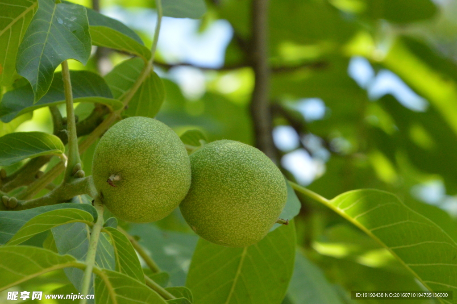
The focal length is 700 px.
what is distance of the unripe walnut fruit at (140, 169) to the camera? 11.1 inches.
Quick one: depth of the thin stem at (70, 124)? 11.5 inches.
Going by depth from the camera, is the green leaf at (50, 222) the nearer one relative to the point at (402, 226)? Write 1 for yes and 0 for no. 1
